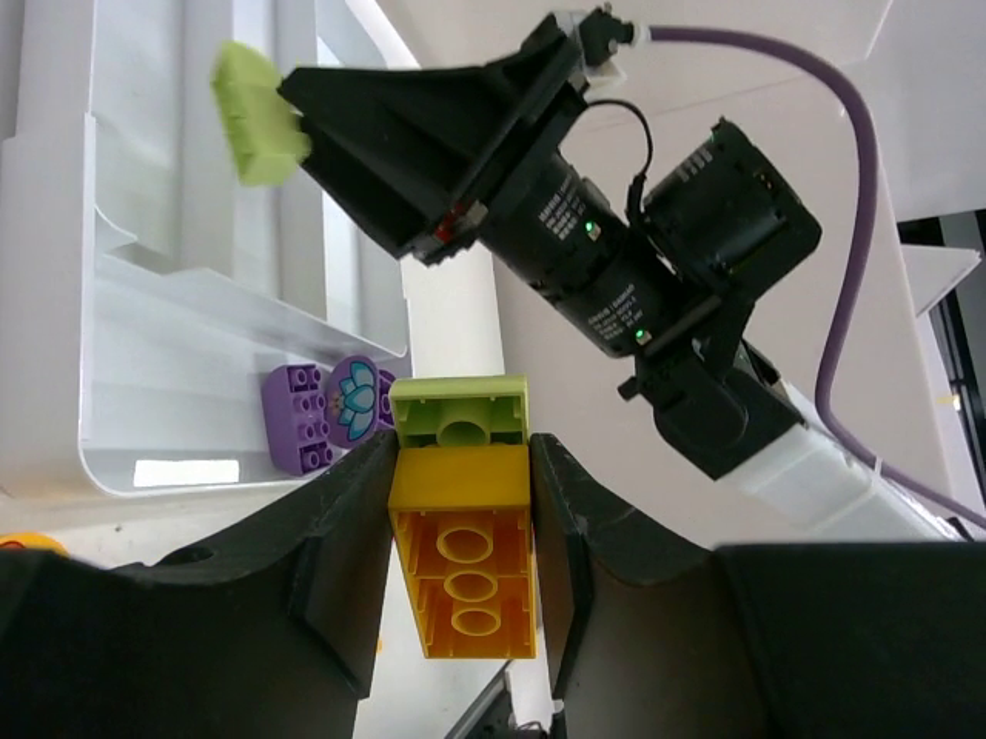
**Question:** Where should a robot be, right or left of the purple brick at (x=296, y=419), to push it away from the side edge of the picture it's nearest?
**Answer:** Left.

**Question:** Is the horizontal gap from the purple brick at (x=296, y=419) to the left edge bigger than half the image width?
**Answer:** No.

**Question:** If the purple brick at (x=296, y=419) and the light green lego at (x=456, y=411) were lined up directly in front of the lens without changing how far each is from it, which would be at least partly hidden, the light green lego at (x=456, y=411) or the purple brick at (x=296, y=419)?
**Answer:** The purple brick.

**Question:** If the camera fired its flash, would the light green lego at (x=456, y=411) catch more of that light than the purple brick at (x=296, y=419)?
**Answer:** Yes.

